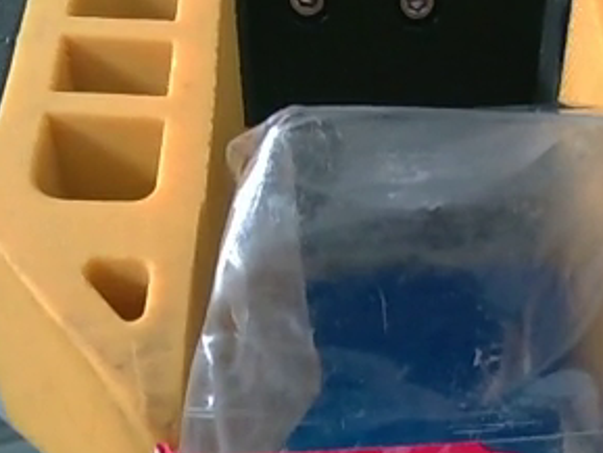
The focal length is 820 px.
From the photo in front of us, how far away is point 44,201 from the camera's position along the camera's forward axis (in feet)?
0.260

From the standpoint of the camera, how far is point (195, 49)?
8.9 cm

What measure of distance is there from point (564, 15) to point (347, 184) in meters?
0.055

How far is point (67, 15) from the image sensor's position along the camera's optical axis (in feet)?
0.307

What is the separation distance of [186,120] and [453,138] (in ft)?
0.095

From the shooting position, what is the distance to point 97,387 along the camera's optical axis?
0.072m

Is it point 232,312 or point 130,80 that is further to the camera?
point 130,80

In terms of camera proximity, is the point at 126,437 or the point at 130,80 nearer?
the point at 126,437

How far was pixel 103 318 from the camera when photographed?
7.2cm

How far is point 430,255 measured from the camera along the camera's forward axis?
0.216ft

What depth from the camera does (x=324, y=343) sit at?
0.063 metres

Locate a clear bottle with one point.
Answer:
(441, 341)

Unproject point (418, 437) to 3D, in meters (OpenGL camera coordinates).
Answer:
(0.008, -0.015, -0.058)

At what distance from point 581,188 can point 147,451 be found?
42mm

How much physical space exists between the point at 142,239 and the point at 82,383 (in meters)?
0.014

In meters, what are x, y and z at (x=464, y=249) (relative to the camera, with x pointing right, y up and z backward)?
(0.013, -0.002, -0.066)

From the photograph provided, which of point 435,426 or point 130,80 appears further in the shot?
point 130,80

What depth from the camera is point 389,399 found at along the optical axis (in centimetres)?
6.0
